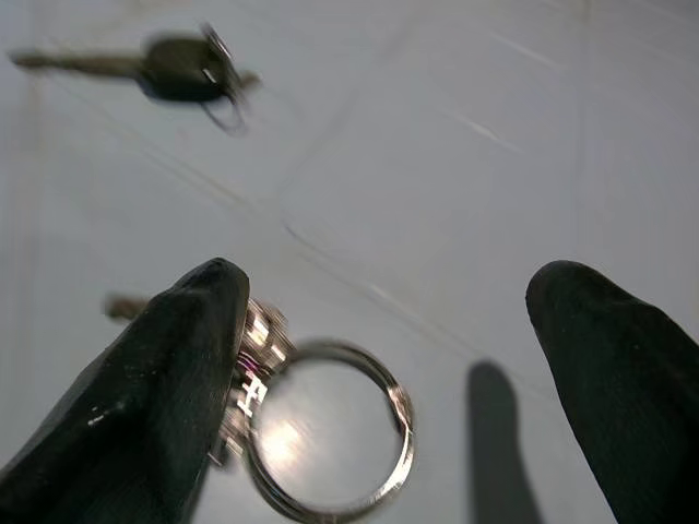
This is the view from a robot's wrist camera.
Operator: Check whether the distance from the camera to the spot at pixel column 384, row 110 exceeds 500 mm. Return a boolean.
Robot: False
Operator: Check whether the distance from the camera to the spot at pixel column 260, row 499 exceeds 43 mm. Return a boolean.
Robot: True
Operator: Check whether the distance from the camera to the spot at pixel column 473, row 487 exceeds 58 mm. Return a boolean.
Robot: True
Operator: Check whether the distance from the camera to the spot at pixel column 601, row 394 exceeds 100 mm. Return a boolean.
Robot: False
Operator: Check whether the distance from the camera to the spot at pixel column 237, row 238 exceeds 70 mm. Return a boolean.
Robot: True
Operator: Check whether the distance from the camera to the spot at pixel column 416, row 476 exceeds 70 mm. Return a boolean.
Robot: True
